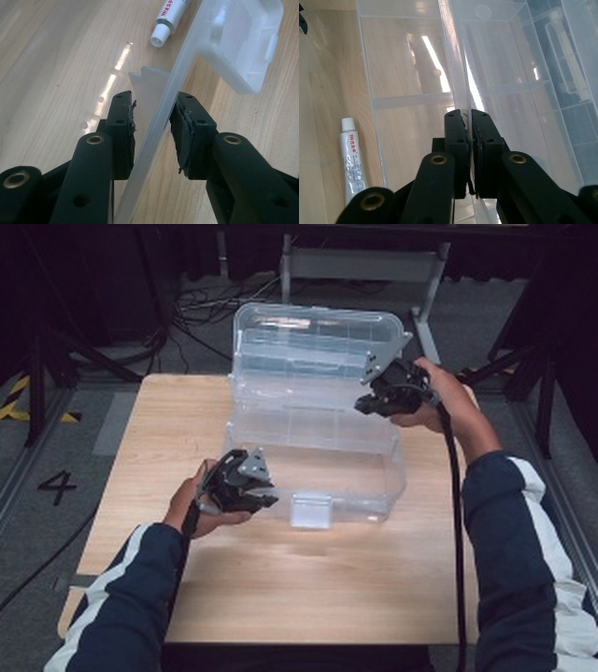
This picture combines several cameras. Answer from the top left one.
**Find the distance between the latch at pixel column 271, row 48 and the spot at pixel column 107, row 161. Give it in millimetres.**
123 mm

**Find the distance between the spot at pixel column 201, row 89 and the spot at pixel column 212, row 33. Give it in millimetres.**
95 mm

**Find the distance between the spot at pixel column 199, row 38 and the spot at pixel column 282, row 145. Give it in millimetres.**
122 mm

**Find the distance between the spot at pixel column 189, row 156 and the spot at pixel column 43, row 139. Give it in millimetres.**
146 mm

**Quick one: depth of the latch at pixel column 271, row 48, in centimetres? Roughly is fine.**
13 cm

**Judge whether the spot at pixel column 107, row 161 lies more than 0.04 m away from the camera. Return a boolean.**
true

